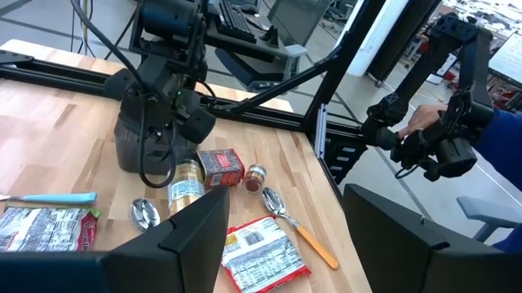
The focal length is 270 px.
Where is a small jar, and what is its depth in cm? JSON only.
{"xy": [254, 174], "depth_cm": 52.1}
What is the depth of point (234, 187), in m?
0.528
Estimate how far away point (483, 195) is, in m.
2.836
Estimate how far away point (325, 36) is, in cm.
484.6
